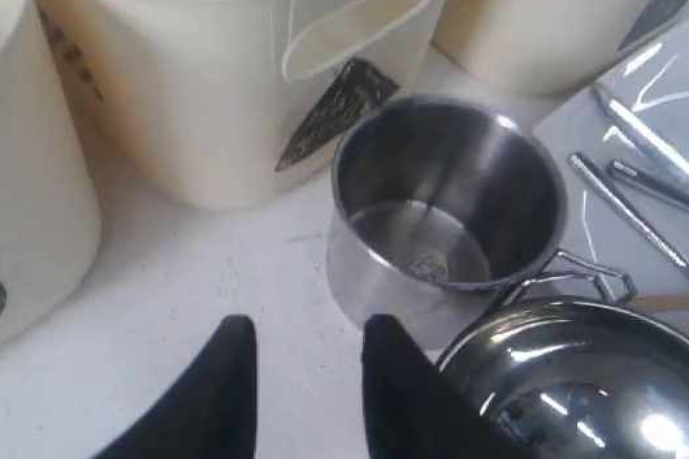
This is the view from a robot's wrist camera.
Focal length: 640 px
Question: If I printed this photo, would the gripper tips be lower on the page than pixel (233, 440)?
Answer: no

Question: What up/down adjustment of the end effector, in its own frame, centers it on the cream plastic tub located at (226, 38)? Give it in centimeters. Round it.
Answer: 5 up

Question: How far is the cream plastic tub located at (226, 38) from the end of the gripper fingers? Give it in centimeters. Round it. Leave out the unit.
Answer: 11

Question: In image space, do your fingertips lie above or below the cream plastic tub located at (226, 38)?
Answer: below

